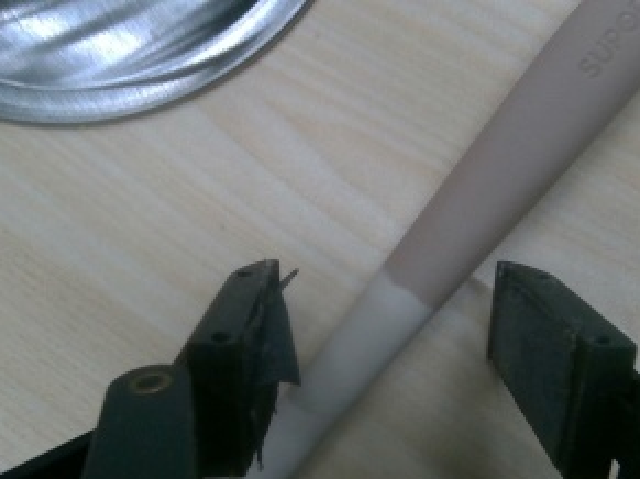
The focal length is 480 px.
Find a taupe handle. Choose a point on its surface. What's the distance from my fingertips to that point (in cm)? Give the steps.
Where the fingertips would meet: pixel (380, 291), depth ≈ 11.2 cm
Taupe handle: pixel (610, 45), depth ≈ 10.7 cm
Forward = object depth − fingertip depth = 10.7 − 11.2 = -0.5 cm
Right of the fingertips ≈ 5.2 cm
Down from the fingertips ≈ -5.6 cm
Total distance = √(forward² + right² + down²) = √((-0.5)² + 5.2² + (-5.6)²) = 7.7 cm
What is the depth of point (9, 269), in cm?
12.1
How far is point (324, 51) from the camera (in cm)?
13.0
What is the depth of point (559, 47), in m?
0.11
